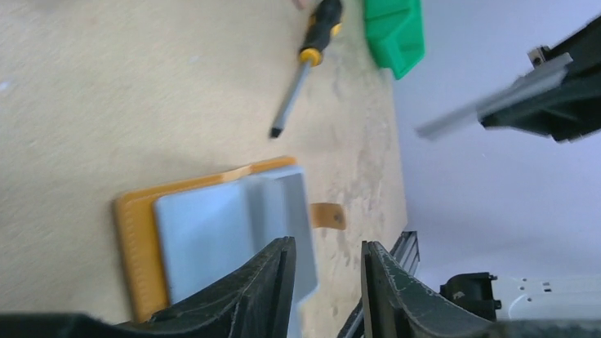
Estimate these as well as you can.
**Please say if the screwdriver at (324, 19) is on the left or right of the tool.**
The answer is left.

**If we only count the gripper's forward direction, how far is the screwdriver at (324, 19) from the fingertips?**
Approx. 0.259 m.

